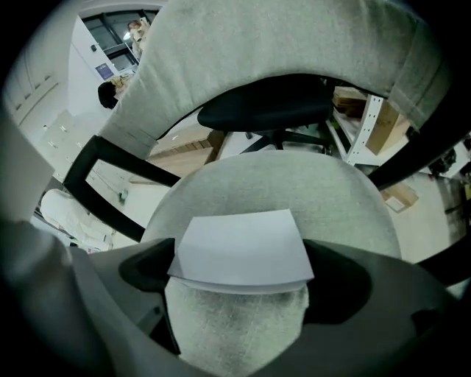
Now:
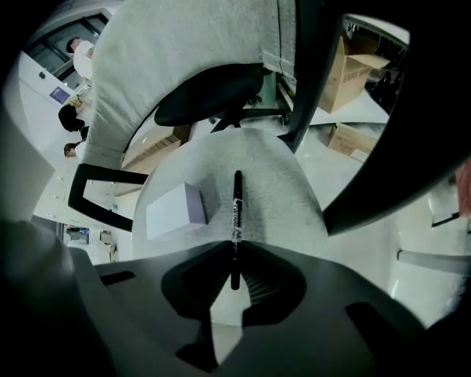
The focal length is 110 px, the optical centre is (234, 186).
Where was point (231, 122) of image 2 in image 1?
[273, 142]
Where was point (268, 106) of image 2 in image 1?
[310, 133]
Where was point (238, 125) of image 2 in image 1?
[281, 147]
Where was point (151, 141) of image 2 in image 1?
[183, 140]
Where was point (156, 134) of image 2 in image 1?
[190, 134]
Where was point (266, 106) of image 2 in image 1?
[308, 133]
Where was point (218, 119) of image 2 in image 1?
[257, 136]
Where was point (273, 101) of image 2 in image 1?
[314, 129]
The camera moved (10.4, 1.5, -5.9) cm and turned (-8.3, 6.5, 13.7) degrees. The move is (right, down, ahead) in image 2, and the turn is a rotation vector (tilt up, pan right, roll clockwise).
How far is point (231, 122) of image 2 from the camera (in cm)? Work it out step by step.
Match in image 1: (273, 142)
Lens distortion: too large to triangulate
Estimated depth: about 62.2 cm
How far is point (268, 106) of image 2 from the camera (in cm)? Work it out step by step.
Match in image 1: (310, 133)
Lens distortion: too large to triangulate
Estimated depth: about 74.0 cm
